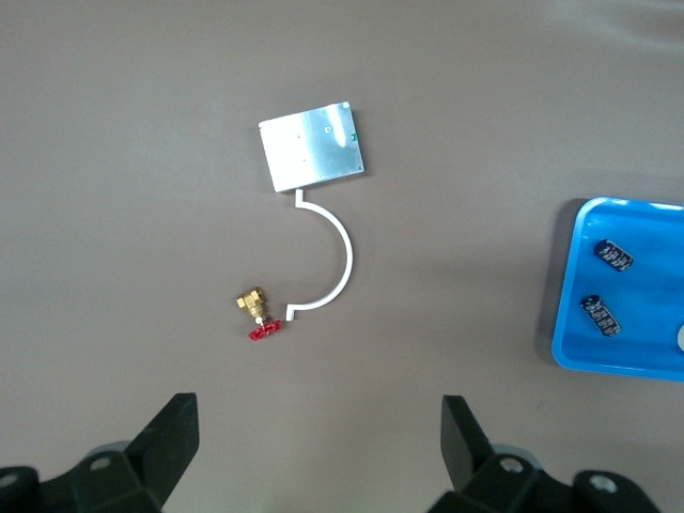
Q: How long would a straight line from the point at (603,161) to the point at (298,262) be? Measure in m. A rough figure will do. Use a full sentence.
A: distance from the point at (603,161) to the point at (298,262) is roughly 0.48 m
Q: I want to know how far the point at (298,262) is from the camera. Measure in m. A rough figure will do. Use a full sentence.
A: Seen from the camera, the point at (298,262) lies at a depth of 0.64 m.
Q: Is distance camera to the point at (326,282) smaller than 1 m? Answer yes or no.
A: Yes
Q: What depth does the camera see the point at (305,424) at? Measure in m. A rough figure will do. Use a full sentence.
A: Measured from the camera, the point at (305,424) is 0.67 m away.
